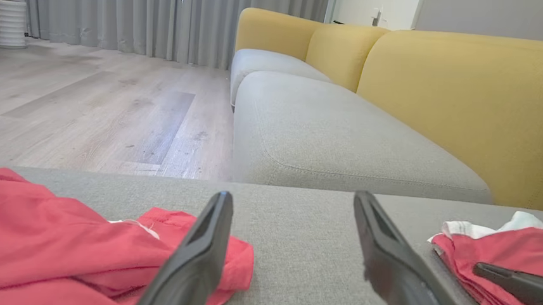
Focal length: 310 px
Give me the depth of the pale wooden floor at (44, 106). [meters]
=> 1.544 m
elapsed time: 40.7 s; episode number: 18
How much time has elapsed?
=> The elapsed time is 40.7 s.
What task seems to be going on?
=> A gripper seems to be handling or tidying red cloth items on a grey sofa.
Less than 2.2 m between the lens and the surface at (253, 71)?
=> yes
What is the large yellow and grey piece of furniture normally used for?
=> It is a sofa, normally used for sitting or lounging.
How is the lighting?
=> Bright and fairly even.
